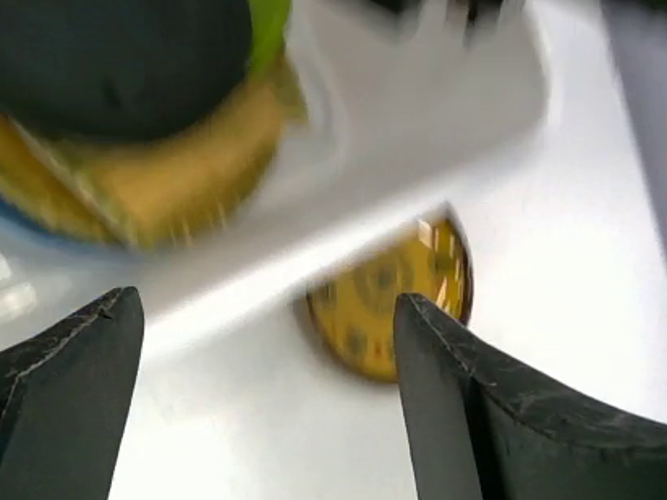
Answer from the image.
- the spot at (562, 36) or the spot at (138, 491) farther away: The spot at (562, 36)
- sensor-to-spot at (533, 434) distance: 6.8cm
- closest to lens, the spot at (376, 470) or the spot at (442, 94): The spot at (442, 94)
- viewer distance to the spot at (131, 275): 34.5cm
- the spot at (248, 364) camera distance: 38.7cm
